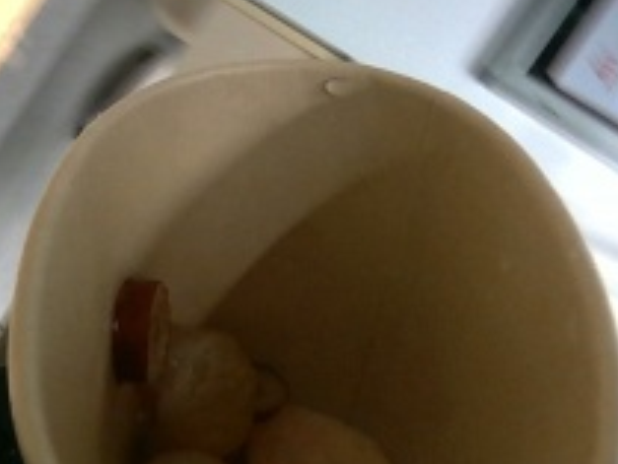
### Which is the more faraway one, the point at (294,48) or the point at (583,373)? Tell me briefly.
The point at (294,48), I'd say.

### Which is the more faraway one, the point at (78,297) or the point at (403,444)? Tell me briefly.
The point at (403,444), I'd say.

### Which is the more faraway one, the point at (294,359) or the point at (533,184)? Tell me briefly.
The point at (294,359), I'd say.

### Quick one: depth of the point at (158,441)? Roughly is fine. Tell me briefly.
Depth: 113mm.

